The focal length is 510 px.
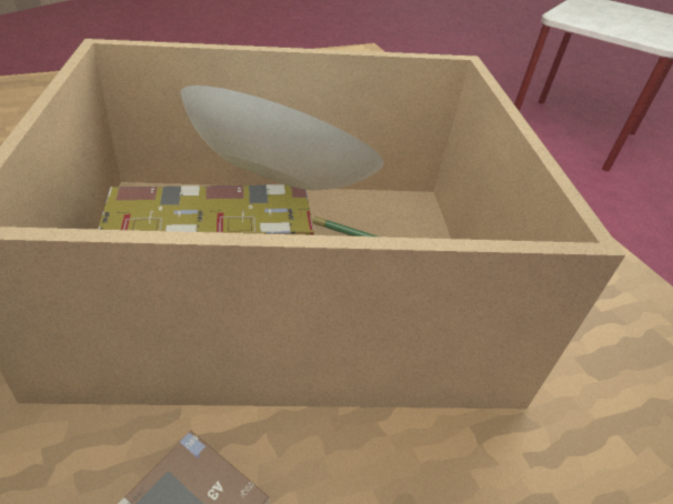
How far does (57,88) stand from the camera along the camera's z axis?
40.6 cm

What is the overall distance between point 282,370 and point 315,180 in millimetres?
151

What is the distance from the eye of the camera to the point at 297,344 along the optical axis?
1.171ft

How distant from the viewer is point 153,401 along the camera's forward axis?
393 millimetres

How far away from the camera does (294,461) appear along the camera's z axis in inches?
14.92

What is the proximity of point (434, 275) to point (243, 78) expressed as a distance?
1.044 ft

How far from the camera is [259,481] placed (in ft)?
1.199

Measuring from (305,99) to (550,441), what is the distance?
0.385m

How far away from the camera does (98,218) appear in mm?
517

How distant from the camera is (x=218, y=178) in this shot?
0.600 m

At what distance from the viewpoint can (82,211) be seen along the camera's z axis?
472 mm

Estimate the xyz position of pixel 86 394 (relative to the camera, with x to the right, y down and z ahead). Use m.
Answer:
(-0.189, 0.108, 0.380)

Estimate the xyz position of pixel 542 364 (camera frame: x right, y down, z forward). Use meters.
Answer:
(0.149, 0.081, 0.394)

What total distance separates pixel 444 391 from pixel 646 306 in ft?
0.860

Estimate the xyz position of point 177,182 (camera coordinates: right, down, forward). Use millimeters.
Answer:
(-191, -83, 599)

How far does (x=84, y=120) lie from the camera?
467 mm
